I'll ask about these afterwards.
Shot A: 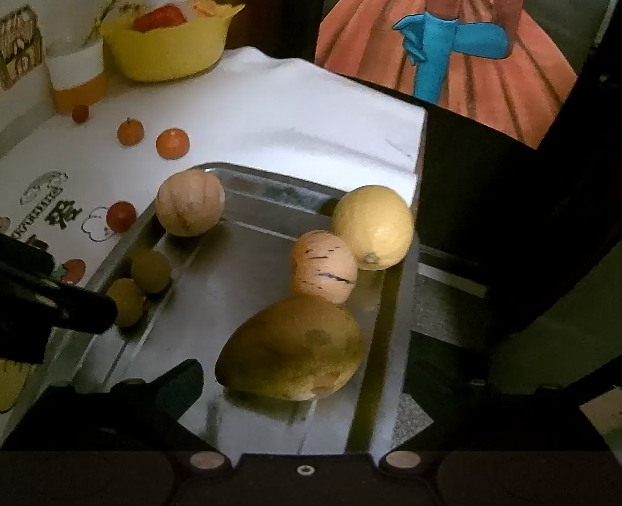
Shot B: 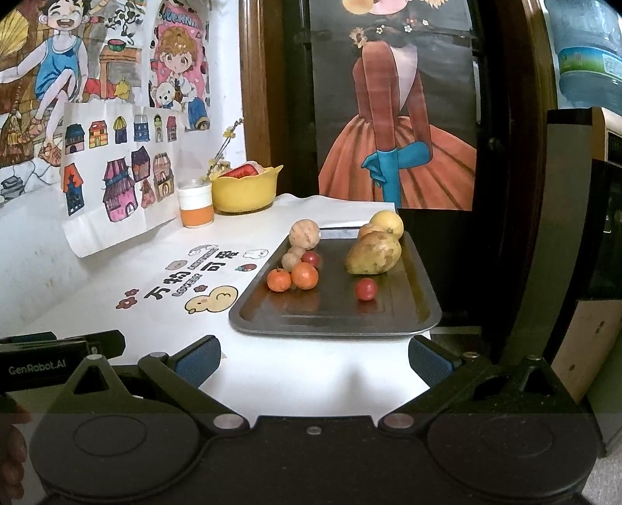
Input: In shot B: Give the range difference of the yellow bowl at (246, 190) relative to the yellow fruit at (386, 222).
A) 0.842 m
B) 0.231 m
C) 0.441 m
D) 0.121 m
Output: B)
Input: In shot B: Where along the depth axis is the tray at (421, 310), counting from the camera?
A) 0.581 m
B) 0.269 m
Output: B)
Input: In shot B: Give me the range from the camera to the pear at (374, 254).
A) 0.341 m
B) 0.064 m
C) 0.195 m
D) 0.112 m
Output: A)
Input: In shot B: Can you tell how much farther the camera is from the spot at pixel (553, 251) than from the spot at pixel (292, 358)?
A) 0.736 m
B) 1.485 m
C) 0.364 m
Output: C)
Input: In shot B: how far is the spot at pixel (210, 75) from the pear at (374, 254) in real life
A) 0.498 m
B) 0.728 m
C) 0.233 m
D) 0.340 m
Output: B)
